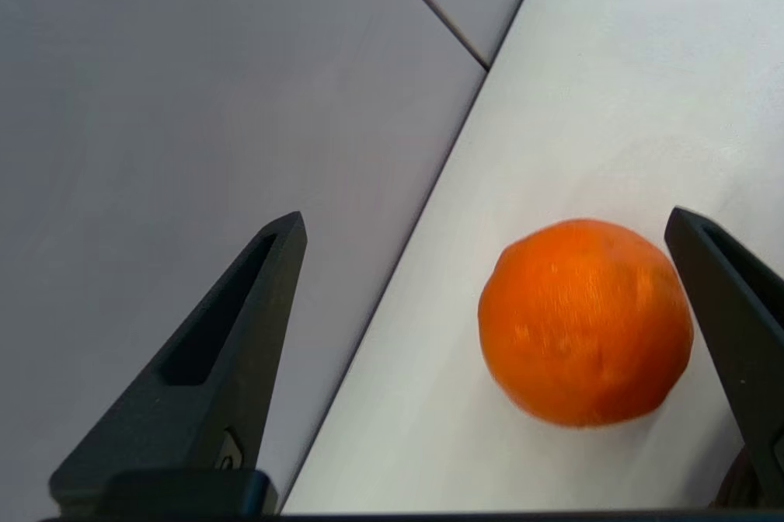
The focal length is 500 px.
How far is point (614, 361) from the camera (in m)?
0.145
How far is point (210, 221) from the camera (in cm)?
16.4
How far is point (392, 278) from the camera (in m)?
0.267
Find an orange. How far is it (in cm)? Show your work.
Position in the image: (585, 322)
Edge pixels: (562, 221), (606, 425)
Span in the image = √((606 − 562)² + (425 − 221)²) = 209 px
Physical span ≈ 6.6 cm
Distance from the camera = focal length × physical span ÷ span in the image = 500 × 6.6 ÷ 209 = 15.8 cm
